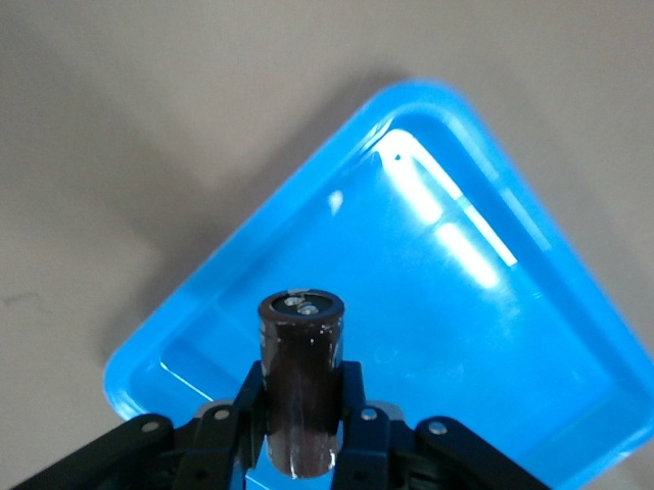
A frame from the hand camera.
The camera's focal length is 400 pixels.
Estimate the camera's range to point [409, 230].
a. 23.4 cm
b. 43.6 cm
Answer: a.
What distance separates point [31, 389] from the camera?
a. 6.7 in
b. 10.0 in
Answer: b.
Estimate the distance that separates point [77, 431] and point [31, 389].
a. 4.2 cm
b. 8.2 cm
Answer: a.
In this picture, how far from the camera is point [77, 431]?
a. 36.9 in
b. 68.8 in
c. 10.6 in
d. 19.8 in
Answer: c.
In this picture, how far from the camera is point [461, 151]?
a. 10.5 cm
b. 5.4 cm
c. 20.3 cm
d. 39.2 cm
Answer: c.
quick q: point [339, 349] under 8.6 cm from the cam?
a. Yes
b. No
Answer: b.
